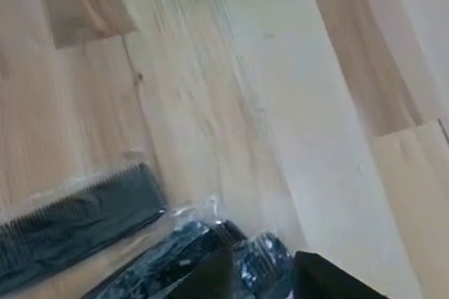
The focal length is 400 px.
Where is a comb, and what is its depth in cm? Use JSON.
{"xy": [13, 255], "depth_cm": 17.1}
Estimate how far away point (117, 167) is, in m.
0.181
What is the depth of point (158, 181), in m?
0.181
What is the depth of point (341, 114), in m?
0.191
